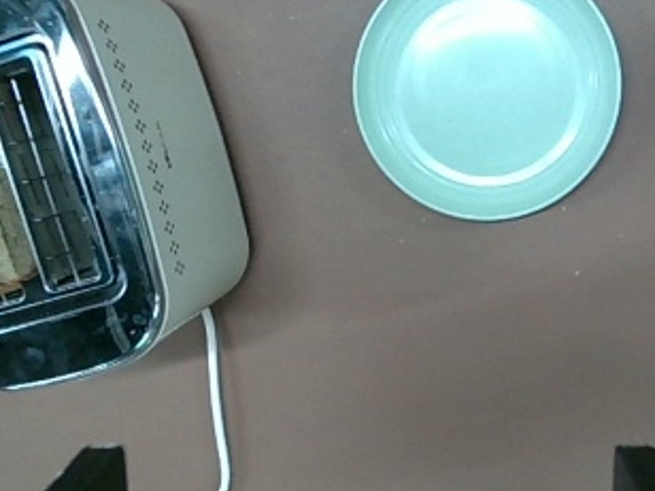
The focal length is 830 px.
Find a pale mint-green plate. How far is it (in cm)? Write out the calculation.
Pixel: (488, 73)
Edges: (354, 86), (619, 86)
Size in pixels = 619 − 354 = 265 px
Physical size ≈ 19.7 cm
Depth = focal length × physical size ÷ size in pixels = 830 × 19.7 ÷ 265 = 61.7 cm
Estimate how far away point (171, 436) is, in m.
0.692
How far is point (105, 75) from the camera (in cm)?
49.0
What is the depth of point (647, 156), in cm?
62.5
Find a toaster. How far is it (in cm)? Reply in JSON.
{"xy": [75, 77], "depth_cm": 47.8}
